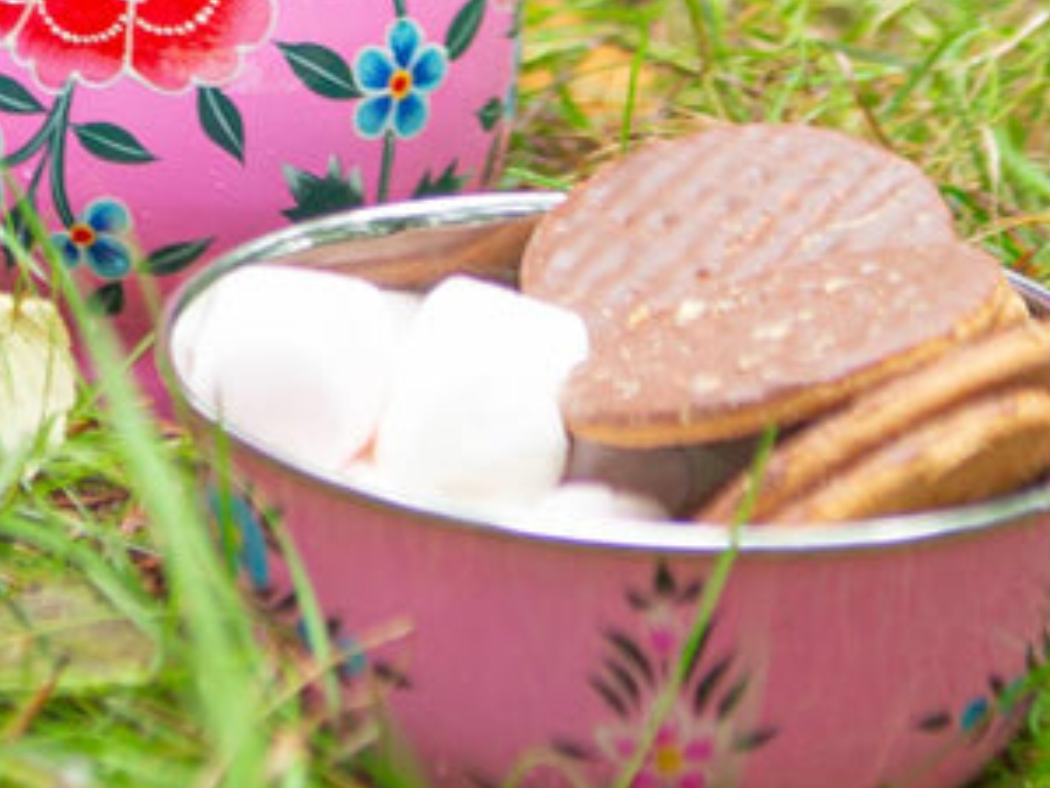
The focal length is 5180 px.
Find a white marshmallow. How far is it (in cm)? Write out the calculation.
Location: (295, 355)
Edge pixels: (173, 344), (397, 365)
Size in pixels = sqrt((397 - 173)**2 + (365 - 344)**2) = 225 px
Real size ~ 3.3 cm
Depth = focal length * real size / size in pixels = 5180 * 3.3 / 225 = 76.0 cm
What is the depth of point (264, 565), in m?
0.758
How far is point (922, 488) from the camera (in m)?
0.737
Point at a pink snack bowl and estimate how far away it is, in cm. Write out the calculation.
Location: (656, 614)
Edge pixels: (215, 502), (1027, 691)
Size in pixels = sqrt((1027 - 215)**2 + (691 - 502)**2) = 834 px
Real size ~ 11.8 cm
Depth = focal length * real size / size in pixels = 5180 * 11.8 / 834 = 73.3 cm
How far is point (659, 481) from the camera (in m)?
0.764
